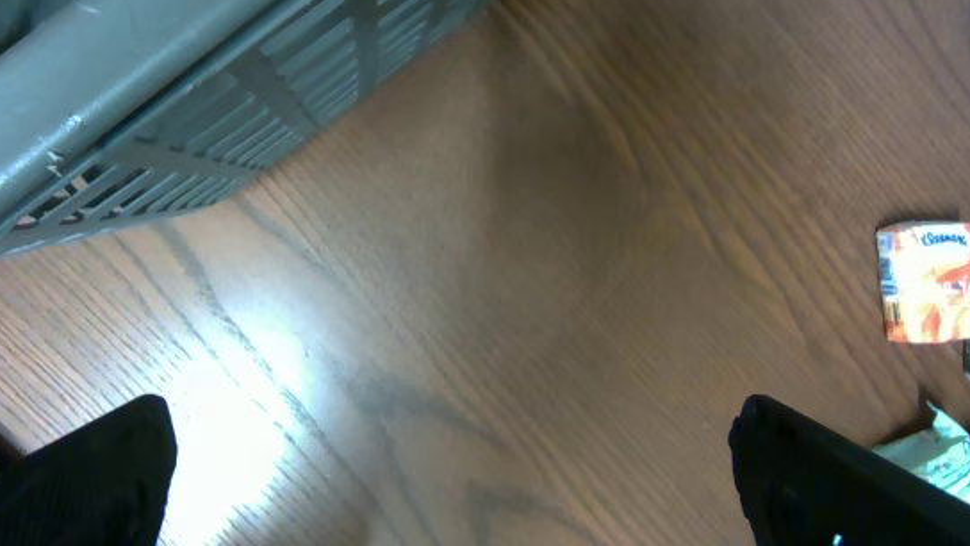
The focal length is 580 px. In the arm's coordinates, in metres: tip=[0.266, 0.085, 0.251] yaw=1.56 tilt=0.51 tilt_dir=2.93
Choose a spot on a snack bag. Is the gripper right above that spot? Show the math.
Snack bag: pixel (929, 250)
Spot straight below the gripper: (399, 298)
Gap right in the image: about 0.326 m
Gap up in the image: about 0.033 m
Image right, in the arm's axes = (cos(yaw), sin(yaw)) = (cos(1.56), sin(1.56)) = (0.011, 1.000)
Image up, in the arm's axes = (-sin(yaw), cos(yaw)) = (-1.000, 0.011)
Move = gap right * image right + gap up * image up = 0.326 * (0.011, 1.000) + 0.033 * (-1.000, 0.011) = (-0.029, 0.326) m
Goal = tip + move = (0.266, 0.085) + (-0.029, 0.326) = (0.237, 0.411) m
Distance to move = sqrt((-0.029)^2 + 0.326^2) = 0.327 m
Lined up (within 0.02 m)? 0.327 >= 0.02, so no
